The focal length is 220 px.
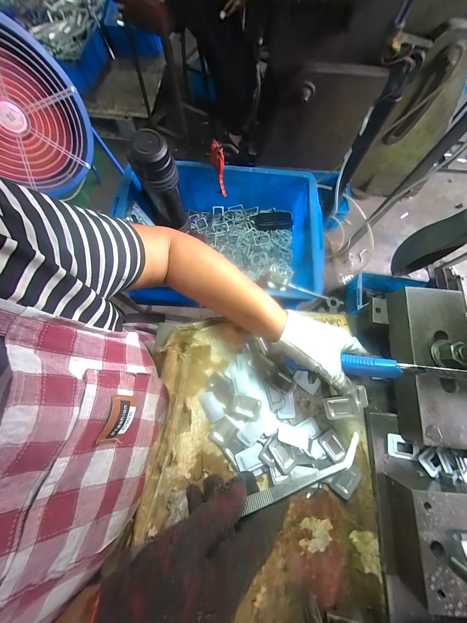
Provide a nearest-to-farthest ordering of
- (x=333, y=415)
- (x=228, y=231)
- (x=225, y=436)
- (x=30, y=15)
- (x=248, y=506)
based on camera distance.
(x=248, y=506) → (x=333, y=415) → (x=225, y=436) → (x=228, y=231) → (x=30, y=15)

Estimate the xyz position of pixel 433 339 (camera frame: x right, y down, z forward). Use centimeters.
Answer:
(26.5, 3.7, 28.4)

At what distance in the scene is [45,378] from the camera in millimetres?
165

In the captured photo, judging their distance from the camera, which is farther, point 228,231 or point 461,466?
point 228,231

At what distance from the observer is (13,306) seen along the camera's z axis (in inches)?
6.17

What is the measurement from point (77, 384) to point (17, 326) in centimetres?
6.3

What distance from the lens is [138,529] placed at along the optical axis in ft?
0.850

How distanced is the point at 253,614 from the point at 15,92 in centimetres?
119.8

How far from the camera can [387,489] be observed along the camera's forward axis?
266 mm

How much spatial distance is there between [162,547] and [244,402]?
0.158 m

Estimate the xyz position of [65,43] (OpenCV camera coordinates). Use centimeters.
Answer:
(-93.2, -148.7, 119.5)

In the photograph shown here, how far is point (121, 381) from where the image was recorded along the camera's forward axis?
22.3cm

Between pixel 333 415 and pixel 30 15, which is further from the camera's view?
pixel 30 15

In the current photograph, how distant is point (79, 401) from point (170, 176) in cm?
44.9

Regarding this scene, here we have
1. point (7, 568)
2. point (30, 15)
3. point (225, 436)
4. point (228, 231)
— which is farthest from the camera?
point (30, 15)

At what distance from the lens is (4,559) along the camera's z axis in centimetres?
14.1

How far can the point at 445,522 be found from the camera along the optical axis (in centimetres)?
22.8

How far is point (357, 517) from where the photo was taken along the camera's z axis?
27.5cm

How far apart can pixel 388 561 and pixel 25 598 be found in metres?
0.352

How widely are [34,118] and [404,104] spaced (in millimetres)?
1487

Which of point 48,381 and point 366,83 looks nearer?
point 48,381

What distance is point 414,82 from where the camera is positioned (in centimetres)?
91.7

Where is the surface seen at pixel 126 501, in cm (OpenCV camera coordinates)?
(-11.2, 19.9, 22.5)
